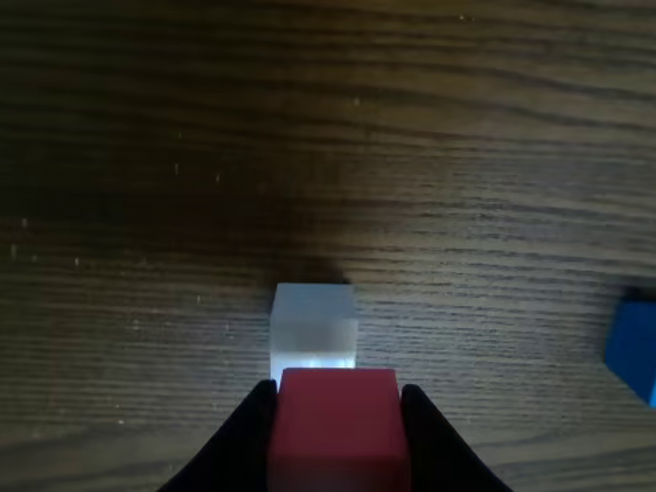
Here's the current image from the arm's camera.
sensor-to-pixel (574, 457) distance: 0.18 meters
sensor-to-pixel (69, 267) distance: 0.15 meters
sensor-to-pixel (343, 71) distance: 0.13 meters
